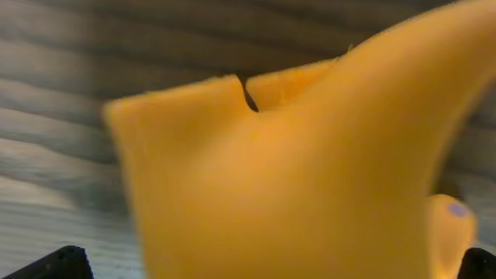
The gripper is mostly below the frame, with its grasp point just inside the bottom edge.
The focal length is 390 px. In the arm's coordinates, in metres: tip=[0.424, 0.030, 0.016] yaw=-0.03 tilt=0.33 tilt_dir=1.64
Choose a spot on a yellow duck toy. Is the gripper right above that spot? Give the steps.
Yellow duck toy: at (303, 239)
Spot straight below the gripper: (266, 240)
Gap right in the picture ≈ 0.011 m
Gap up in the picture ≈ 0.000 m
Picture right, in the arm's axes = (cos(yaw), sin(yaw)) = (cos(-0.03), sin(-0.03)) = (1.000, -0.030)
Picture up, in the arm's axes = (-sin(yaw), cos(yaw)) = (0.030, 1.000)
Move = gap right × picture right + gap up × picture up = 0.011 × (1.000, -0.030) + 0.000 × (0.030, 1.000) = (0.011, 0.000) m
New position = tip + move = (0.424, 0.030) + (0.011, 0.000) = (0.435, 0.030) m
Distance to move = √(0.011² + 0.000²) = 0.011 m
Lined up (within 0.02 m)? 0.011 < 0.02, so yes
